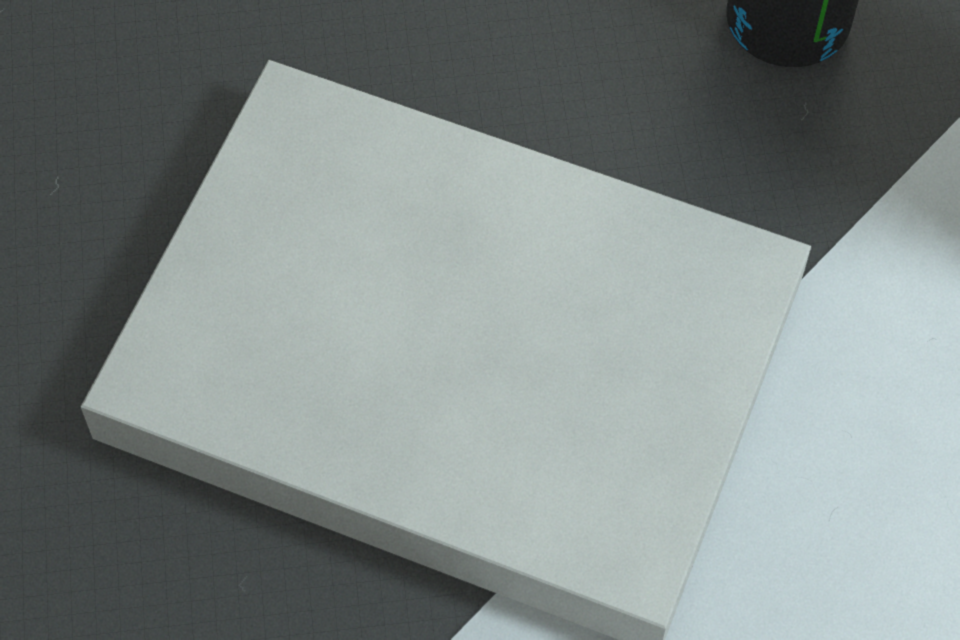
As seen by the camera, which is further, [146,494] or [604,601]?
[146,494]

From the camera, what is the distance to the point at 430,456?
2.533 feet

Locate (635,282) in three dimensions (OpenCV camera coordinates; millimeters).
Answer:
(59, -14, 806)

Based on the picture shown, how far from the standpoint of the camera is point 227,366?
2.587ft

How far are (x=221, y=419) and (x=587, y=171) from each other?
0.569ft

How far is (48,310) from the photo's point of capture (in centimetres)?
83.5

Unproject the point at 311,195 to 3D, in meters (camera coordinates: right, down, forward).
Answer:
(-0.065, -0.048, 0.823)

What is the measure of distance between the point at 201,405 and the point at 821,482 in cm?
23.4

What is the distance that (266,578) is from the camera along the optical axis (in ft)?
2.57

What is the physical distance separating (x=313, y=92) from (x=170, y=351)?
0.12 meters

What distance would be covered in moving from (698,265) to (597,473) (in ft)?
0.31

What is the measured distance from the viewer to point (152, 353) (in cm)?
79.1

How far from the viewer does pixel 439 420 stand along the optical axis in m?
0.78

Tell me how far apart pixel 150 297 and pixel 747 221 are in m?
0.24

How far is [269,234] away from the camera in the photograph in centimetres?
81.5

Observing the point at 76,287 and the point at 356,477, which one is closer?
the point at 356,477

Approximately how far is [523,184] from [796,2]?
5.24 inches

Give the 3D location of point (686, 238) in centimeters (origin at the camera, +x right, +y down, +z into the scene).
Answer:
(7.9, -3.1, 81.4)

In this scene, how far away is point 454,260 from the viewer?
2.656ft

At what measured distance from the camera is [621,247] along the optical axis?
813mm
